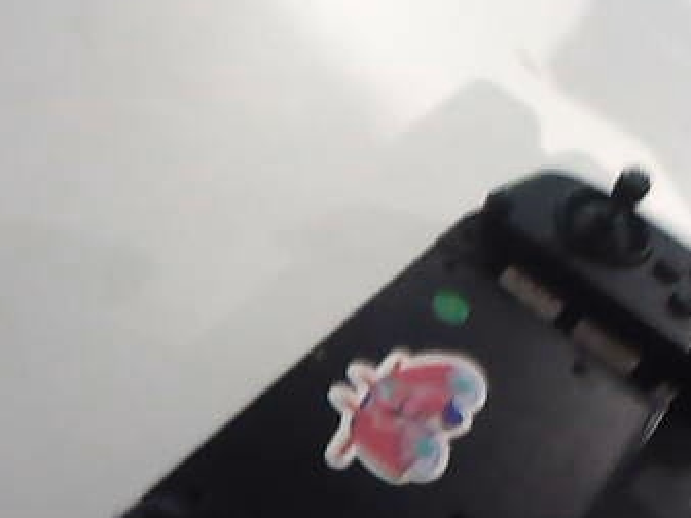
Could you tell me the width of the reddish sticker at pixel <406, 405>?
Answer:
35 mm
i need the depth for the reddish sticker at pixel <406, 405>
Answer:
233 mm
